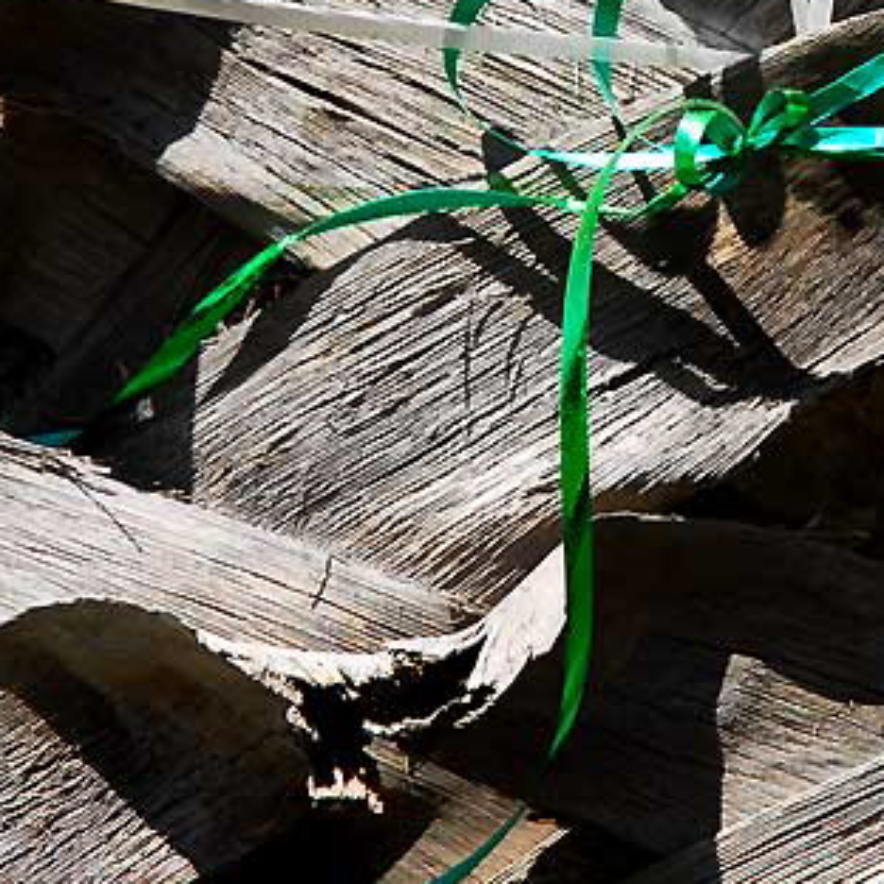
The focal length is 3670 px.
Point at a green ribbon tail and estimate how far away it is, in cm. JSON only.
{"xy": [576, 460], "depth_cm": 87.9}
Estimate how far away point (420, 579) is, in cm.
90.1
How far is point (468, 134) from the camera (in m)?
0.914
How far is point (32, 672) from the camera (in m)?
0.897
